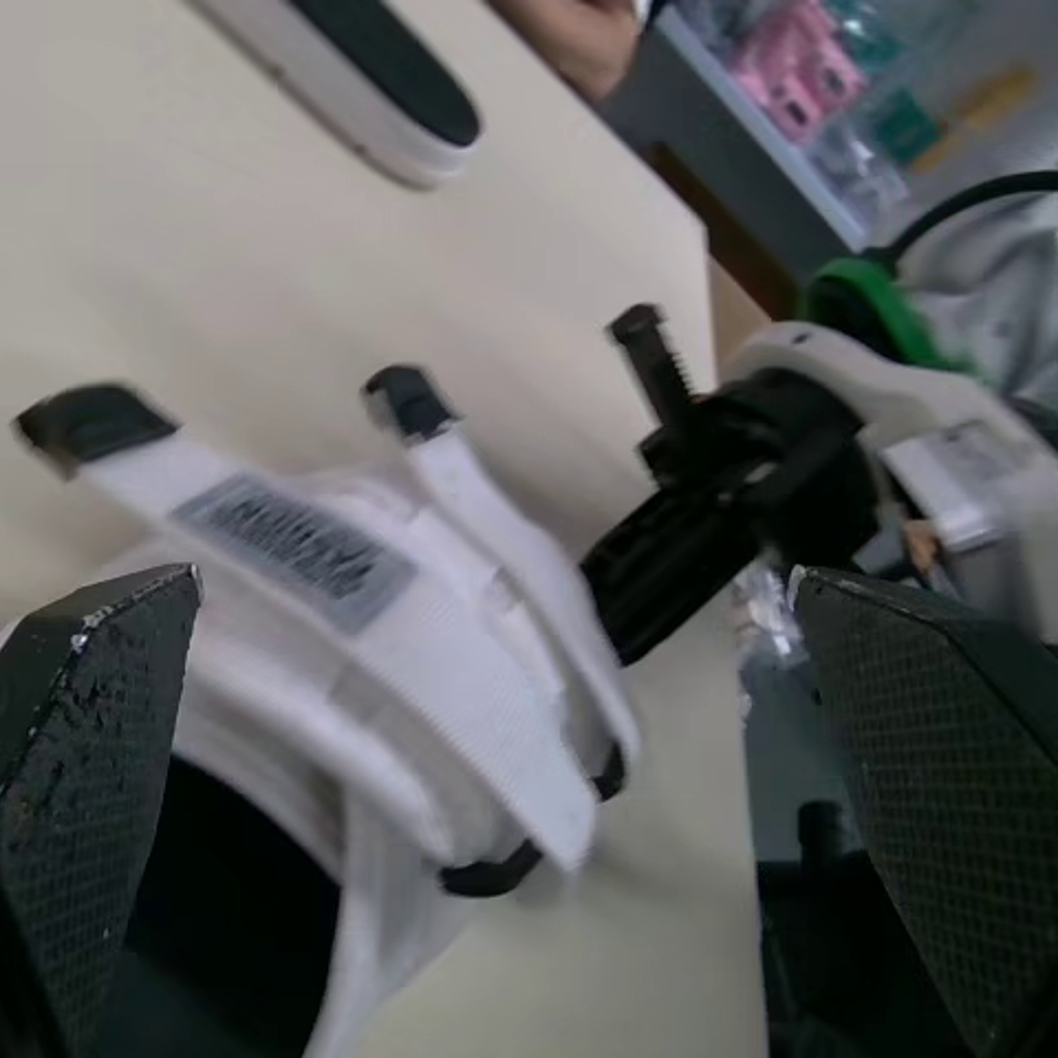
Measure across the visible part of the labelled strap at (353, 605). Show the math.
Physical span ~ 10.6 cm
Edge pixels: (153, 442), (594, 801)
Span in the image = sqrt((594 - 153)**2 + (801 - 442)**2) = 569 px
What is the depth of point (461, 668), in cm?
14.4
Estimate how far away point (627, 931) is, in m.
0.232
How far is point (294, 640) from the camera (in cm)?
14.2
